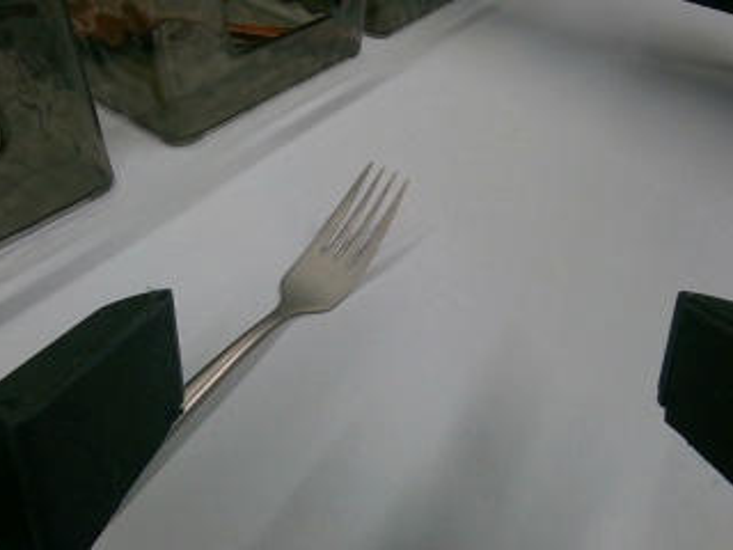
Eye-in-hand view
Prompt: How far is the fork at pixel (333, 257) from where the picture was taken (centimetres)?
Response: 19.4 centimetres

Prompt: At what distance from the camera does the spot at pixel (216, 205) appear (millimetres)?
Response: 208 millimetres

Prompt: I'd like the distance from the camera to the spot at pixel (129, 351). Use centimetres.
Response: 7.1 centimetres

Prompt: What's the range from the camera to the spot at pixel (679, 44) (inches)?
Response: 15.5 inches

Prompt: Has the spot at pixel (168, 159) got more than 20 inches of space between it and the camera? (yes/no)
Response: no

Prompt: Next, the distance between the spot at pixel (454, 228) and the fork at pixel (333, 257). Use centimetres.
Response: 5.7 centimetres

